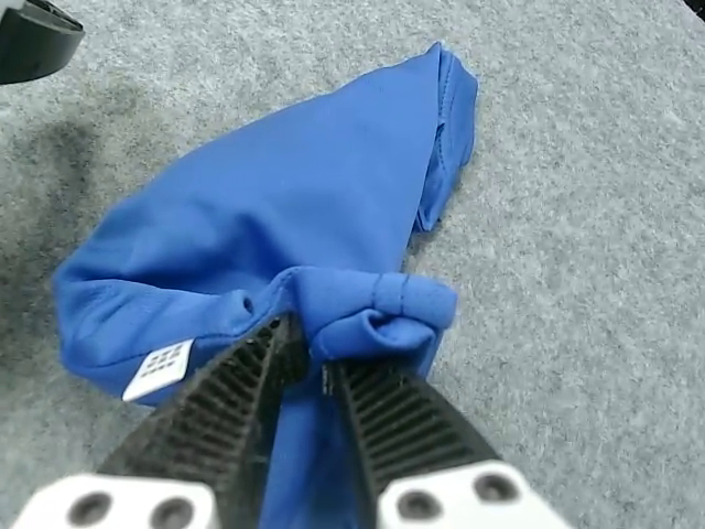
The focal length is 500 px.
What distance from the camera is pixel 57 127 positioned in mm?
237

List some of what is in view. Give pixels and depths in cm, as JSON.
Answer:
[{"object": "blue shirt", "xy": [277, 197], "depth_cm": 20.1}]

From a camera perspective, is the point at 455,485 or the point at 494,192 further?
the point at 494,192

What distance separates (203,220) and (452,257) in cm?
12.4

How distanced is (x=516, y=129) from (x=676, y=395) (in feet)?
0.523

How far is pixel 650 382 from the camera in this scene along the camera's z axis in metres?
0.245

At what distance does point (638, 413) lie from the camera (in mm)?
239

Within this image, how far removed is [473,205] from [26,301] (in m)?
0.211

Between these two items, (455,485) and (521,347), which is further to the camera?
(521,347)

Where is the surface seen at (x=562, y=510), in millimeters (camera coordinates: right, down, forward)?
(94, 109, 217)

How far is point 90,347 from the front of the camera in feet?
0.506

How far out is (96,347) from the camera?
15.4 centimetres

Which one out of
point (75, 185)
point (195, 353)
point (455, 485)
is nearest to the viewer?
point (455, 485)

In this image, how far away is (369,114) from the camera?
0.233 meters

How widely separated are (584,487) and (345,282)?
0.580 feet

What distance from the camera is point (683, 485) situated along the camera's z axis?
231mm

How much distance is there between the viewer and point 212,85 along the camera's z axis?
26.1 centimetres

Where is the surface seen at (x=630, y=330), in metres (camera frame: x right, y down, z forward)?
(0.143, 0.036, 0.253)
